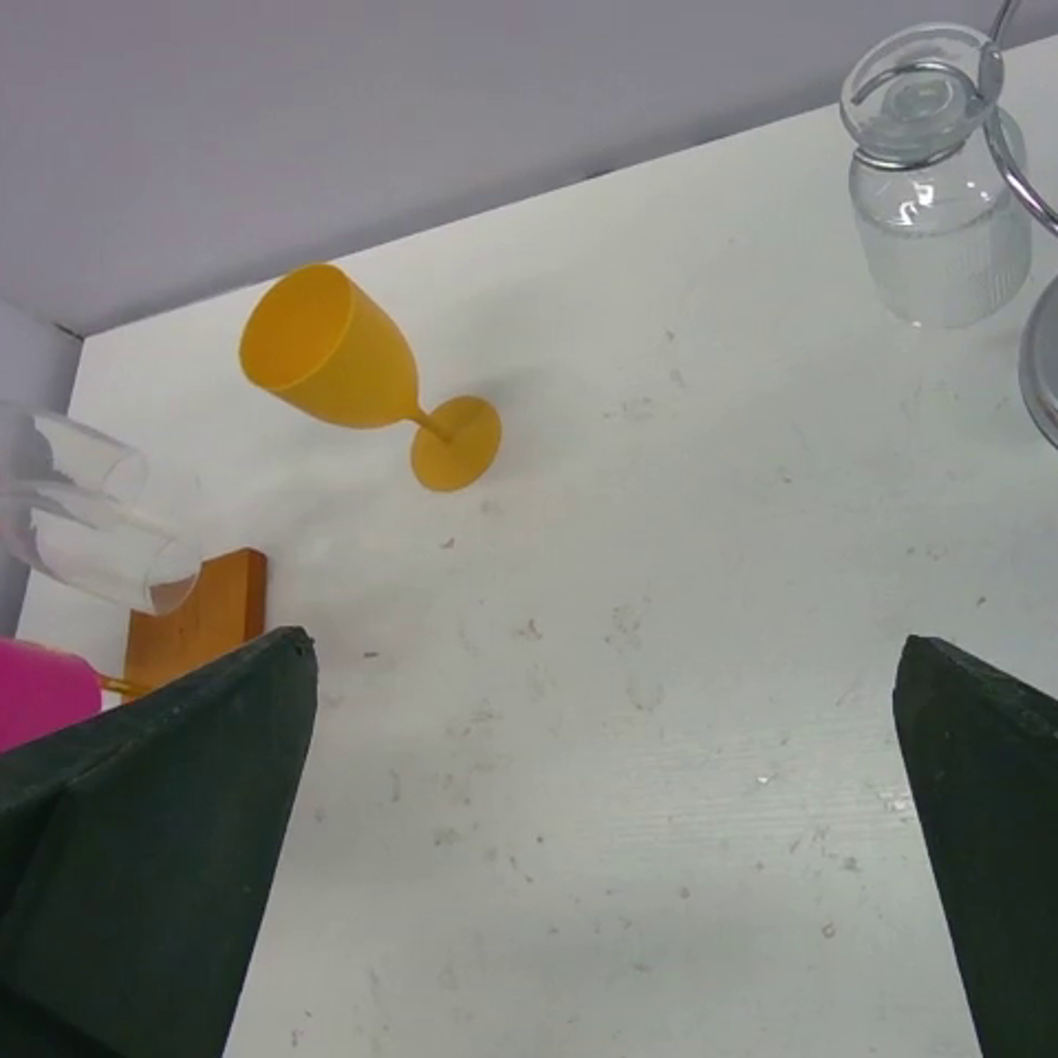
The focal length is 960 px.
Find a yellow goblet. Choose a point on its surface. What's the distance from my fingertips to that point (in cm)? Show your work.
Where the fingertips would meet: pixel (601, 645), depth ≈ 14.9 cm
Yellow goblet: pixel (327, 358), depth ≈ 52.8 cm
Ahead = object depth - fingertip depth = 52.8 - 14.9 = 37.9 cm
Right of the fingertips ≈ -15.9 cm
Down from the fingertips ≈ -11.2 cm
Total distance = √(ahead² + right² + down²) = √(37.9² + (-15.9)² + (-11.2)²) = 42.6 cm
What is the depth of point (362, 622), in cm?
66.9
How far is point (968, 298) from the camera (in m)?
0.40
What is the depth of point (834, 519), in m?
0.55
